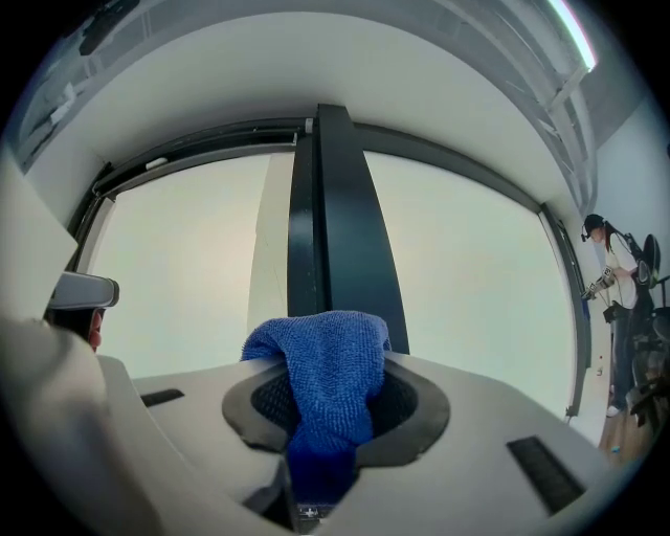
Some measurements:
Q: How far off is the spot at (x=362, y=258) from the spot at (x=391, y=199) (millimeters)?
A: 279 mm
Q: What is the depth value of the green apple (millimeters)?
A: not visible
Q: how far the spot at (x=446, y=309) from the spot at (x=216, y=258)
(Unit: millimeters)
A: 470 mm
